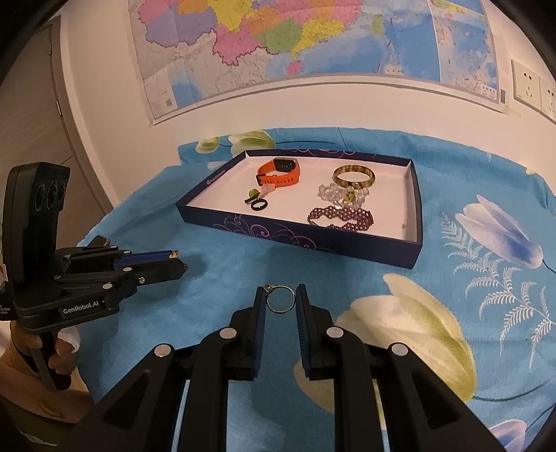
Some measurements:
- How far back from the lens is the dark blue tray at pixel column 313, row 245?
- 20.0 centimetres, roughly.
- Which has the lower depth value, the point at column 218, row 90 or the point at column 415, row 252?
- The point at column 415, row 252 is in front.
